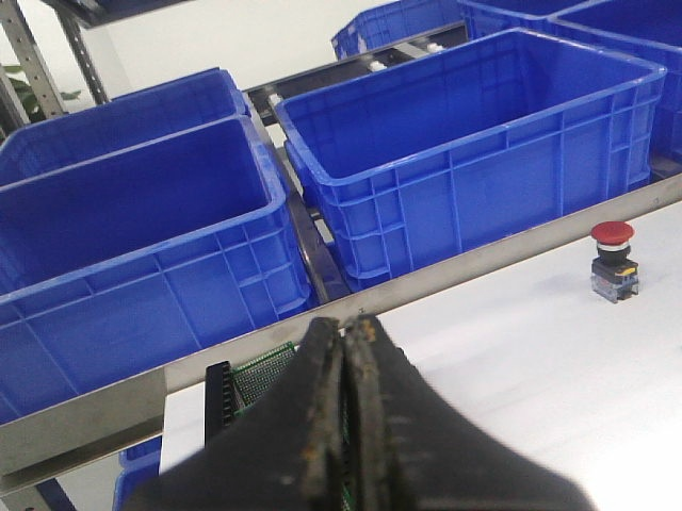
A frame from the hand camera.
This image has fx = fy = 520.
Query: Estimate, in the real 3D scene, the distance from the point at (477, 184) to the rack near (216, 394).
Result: 365mm
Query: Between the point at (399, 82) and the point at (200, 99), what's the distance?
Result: 429mm
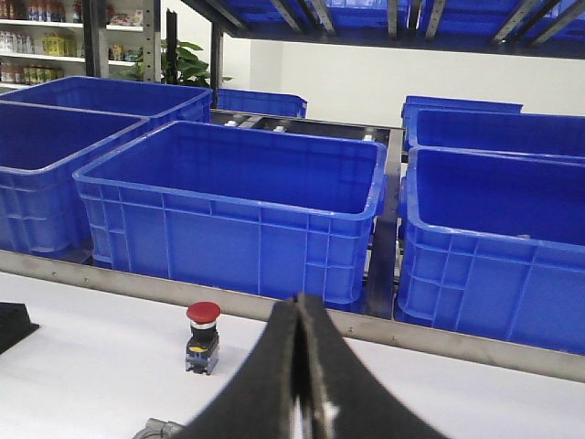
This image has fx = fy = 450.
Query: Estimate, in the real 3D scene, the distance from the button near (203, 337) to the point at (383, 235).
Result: 407mm
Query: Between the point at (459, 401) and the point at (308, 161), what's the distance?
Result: 492mm
